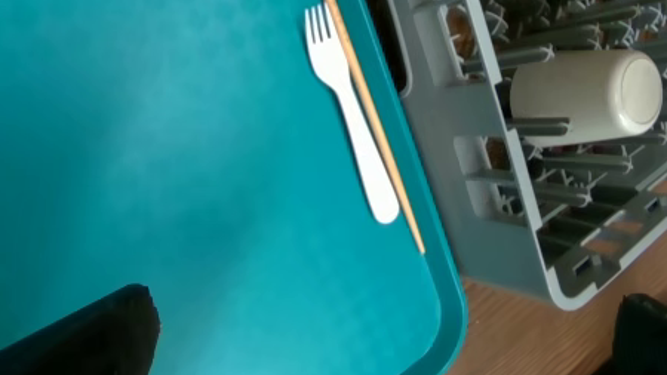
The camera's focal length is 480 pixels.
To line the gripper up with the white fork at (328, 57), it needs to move 39 mm left.
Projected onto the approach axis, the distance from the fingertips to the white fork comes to 245 mm.
